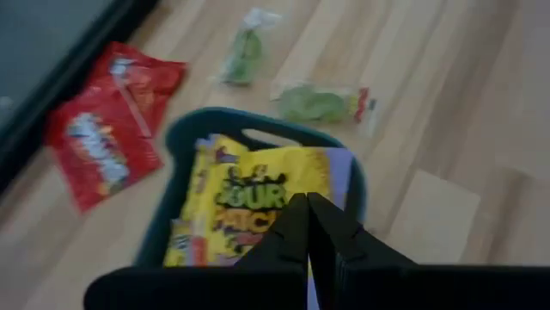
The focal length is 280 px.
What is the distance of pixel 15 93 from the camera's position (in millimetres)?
228

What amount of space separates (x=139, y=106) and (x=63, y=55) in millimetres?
80

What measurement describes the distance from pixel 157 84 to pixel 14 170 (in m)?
0.121

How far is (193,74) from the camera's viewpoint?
0.222 meters

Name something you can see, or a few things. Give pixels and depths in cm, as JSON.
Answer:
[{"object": "bench", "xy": [447, 103], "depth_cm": 19.6}, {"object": "teal bin", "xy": [354, 176], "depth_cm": 13.0}]

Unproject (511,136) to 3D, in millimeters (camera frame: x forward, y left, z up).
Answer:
(185, -158, 14)

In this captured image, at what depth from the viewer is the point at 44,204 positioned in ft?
0.649

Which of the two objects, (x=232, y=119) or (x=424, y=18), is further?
(x=424, y=18)

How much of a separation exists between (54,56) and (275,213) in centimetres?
24.5

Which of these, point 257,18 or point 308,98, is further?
point 257,18

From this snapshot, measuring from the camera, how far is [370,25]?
0.222 meters

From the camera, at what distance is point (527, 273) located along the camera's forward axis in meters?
0.034

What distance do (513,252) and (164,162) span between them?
0.757ft

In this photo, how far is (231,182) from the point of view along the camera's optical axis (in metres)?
0.131

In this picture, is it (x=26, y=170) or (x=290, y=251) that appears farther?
(x=26, y=170)

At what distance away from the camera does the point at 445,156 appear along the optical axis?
0.185 metres

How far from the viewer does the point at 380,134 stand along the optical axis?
0.193 metres

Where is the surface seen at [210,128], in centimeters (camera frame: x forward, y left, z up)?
(14.5, 3.4, 1.5)
